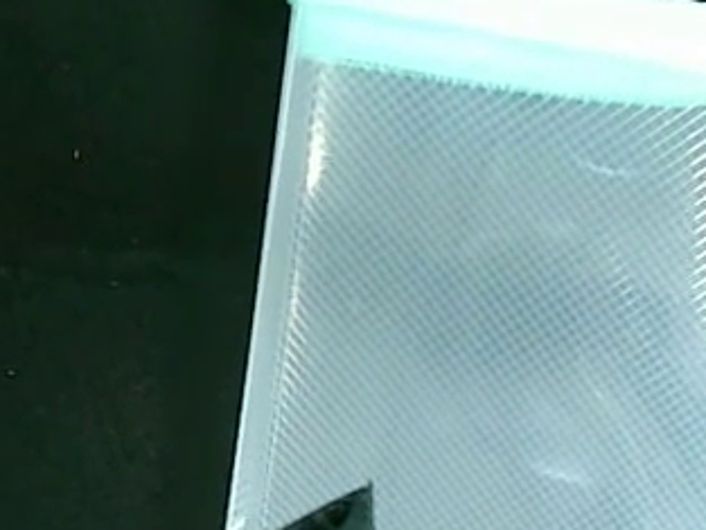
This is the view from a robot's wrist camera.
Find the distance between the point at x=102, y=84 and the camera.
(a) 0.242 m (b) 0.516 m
a
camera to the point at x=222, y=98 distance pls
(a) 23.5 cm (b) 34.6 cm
a
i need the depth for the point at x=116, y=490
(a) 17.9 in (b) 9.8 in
b
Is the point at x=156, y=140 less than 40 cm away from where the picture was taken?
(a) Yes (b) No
a
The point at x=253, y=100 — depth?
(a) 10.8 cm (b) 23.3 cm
b
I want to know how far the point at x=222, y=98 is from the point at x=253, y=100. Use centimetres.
0.7 cm
